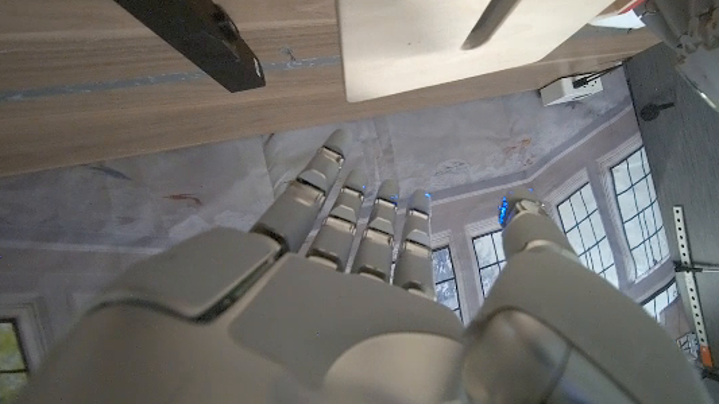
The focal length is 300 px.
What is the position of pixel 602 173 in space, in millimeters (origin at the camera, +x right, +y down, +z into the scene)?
(725, -80, 822)

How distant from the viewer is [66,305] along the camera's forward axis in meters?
0.536

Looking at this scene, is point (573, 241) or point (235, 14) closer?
point (235, 14)

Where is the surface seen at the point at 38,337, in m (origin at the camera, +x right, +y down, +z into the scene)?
(-0.504, 0.199, 0.531)

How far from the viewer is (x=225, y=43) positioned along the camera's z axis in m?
0.261

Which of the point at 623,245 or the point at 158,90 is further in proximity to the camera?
the point at 623,245

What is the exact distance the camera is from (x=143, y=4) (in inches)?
8.08

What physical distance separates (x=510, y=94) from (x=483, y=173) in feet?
0.721

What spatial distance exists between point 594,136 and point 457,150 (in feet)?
1.566

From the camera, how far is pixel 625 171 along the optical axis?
846mm

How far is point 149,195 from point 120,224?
0.195ft

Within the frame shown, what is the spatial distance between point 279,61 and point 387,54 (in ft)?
0.809

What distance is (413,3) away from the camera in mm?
118

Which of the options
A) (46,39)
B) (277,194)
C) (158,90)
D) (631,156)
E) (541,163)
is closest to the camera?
(46,39)

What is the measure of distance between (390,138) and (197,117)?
1.191 ft

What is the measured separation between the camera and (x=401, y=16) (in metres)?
0.125

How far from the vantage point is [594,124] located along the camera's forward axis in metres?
0.820

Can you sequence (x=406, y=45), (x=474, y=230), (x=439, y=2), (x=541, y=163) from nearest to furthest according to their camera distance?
(x=439, y=2) < (x=406, y=45) < (x=474, y=230) < (x=541, y=163)

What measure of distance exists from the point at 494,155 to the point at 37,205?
877 mm

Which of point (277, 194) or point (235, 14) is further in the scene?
point (277, 194)

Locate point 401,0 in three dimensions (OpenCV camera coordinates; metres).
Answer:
(0.017, -0.072, 0.115)

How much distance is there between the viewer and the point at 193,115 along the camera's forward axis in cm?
45.4

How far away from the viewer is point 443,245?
660 mm
